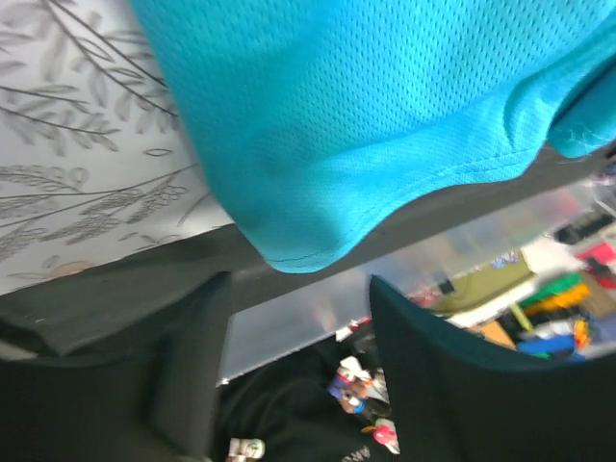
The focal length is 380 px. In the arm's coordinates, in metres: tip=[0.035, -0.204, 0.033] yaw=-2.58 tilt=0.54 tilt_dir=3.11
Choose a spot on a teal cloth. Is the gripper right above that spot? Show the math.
Teal cloth: pixel (332, 111)
Spot straight below the gripper: (288, 264)
Gap right in the picture ≈ 0.016 m
Gap up in the picture ≈ 0.075 m
Picture right, in the arm's axes = (cos(yaw), sin(yaw)) = (cos(-2.58), sin(-2.58)) = (-0.846, -0.533)
Picture up, in the arm's axes = (-sin(yaw), cos(yaw)) = (0.533, -0.846)
Move = gap right · picture right + gap up · picture up = 0.016 · (-0.846, -0.533) + 0.075 · (0.533, -0.846) = (0.026, -0.072) m
Goal = tip + move = (0.035, -0.204) + (0.026, -0.072) = (0.061, -0.276) m
Distance to move = √(0.026² + (-0.072)²) = 0.077 m
Lined up (within 0.02 m)? 0.077 ≥ 0.02, so no
